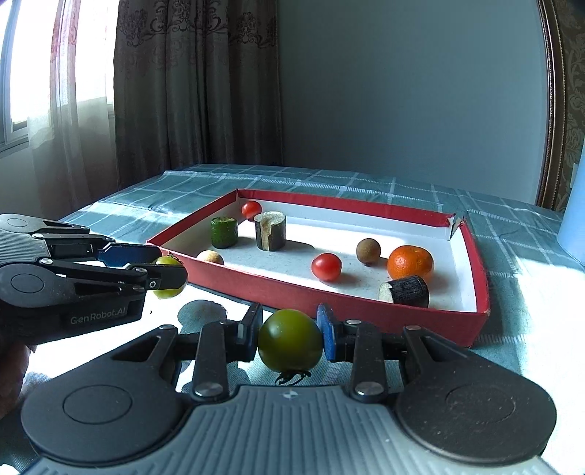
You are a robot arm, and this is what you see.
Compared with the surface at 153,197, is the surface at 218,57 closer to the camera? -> No.
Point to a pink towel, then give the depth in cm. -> This photo doesn't show any pink towel.
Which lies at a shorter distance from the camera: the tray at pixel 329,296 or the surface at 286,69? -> The tray at pixel 329,296.
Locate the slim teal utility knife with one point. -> This image doesn't seem to have a slim teal utility knife in it.
